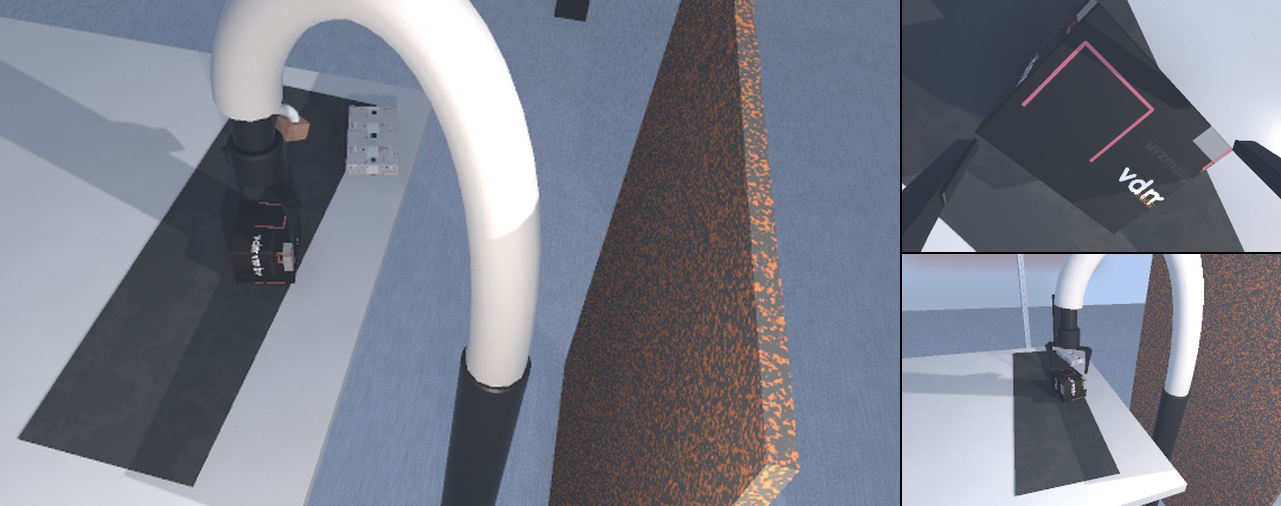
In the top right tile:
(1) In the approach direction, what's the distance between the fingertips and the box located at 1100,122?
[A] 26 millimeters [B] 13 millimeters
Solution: [B] 13 millimeters
